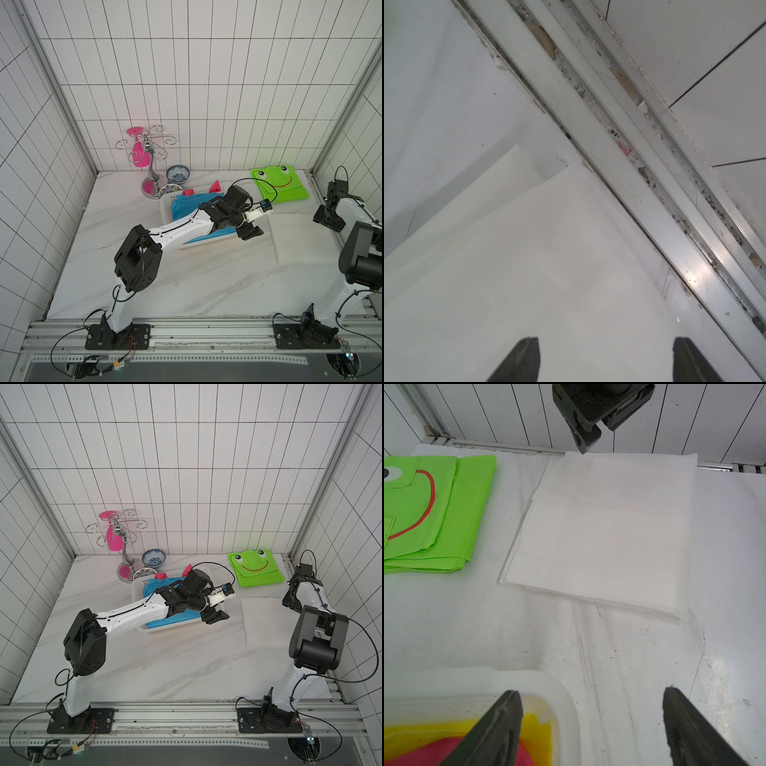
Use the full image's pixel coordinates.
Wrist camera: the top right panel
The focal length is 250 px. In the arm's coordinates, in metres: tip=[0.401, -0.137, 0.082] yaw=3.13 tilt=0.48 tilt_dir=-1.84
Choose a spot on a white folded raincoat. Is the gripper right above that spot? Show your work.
White folded raincoat: pixel (489, 295)
Going straight down, the gripper lands at: (594, 293)
Error right in the image ≈ -0.064 m
Error up in the image ≈ 0.001 m
Image right, in the arm's axes = (cos(yaw), sin(yaw)) = (cos(3.13), sin(3.13)) = (-1.000, 0.012)
Image up, in the arm's axes = (-sin(yaw), cos(yaw)) = (-0.012, -1.000)
Move = error right × image right + error up × image up = -0.064 × (-1.000, 0.012) + 0.001 × (-0.012, -1.000) = (0.064, -0.002) m
New position = tip + move = (0.401, -0.137) + (0.064, -0.002) = (0.465, -0.139) m
Distance to move = √(0.064² + (-0.002)²) = 0.064 m
Lined up (within 0.02 m)? 0.064 ≥ 0.02, so no
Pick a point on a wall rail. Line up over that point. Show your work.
Wall rail: pixel (694, 271)
Going straight down, the gripper lands at: (594, 293)
Error right in the image ≈ 0.073 m
Error up in the image ≈ 0.009 m
Image right, in the arm's axes = (cos(yaw), sin(yaw)) = (cos(3.13), sin(3.13)) = (-1.000, 0.012)
Image up, in the arm's axes = (-sin(yaw), cos(yaw)) = (-0.012, -1.000)
Move = error right × image right + error up × image up = 0.073 × (-1.000, 0.012) + 0.009 × (-0.012, -1.000) = (-0.073, -0.008) m
New position = tip + move = (0.401, -0.137) + (-0.073, -0.008) = (0.328, -0.145) m
Distance to move = √((-0.073)² + (-0.008)²) = 0.073 m
Lined up already (within 0.02 m)? 0.073 ≥ 0.02, so no
